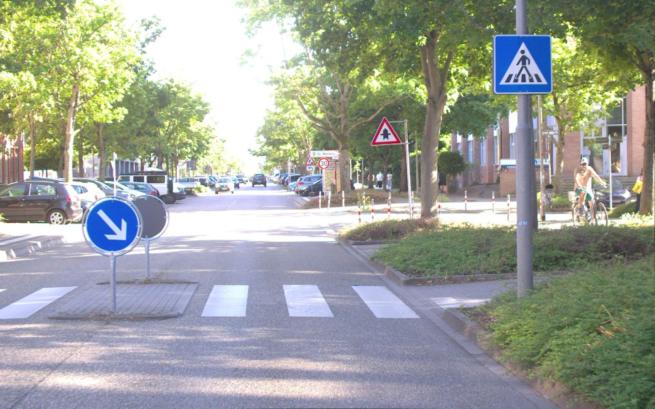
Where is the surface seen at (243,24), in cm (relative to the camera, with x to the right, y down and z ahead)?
(-446, -955, 6383)

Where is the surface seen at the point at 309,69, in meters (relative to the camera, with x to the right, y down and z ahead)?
(-0.84, -6.90, 61.80)

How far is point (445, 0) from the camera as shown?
22.0 meters

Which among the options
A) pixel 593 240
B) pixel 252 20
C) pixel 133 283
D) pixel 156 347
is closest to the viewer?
pixel 156 347

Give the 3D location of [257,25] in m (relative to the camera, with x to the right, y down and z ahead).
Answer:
(-3.27, -8.38, 56.22)

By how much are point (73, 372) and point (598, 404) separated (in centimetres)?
432

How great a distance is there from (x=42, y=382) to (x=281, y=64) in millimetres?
53929

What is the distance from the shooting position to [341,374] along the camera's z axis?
9.44 m

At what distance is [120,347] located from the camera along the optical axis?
1084 centimetres

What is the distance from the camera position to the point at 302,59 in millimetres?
61265

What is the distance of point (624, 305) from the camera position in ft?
28.0

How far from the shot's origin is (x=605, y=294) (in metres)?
9.28

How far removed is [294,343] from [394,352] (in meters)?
1.07

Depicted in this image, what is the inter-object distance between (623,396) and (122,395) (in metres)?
3.49

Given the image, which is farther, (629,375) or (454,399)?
(454,399)

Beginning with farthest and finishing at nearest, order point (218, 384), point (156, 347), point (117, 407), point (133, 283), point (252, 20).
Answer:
point (252, 20) > point (133, 283) > point (156, 347) > point (218, 384) > point (117, 407)

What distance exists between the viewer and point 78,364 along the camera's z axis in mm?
9774

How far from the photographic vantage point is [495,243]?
63.8ft

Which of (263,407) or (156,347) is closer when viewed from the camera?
(263,407)

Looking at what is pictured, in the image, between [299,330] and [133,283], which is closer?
[299,330]

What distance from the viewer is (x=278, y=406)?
806 centimetres

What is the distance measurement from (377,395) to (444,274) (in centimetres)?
950

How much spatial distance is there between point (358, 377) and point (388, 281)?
29.8 ft
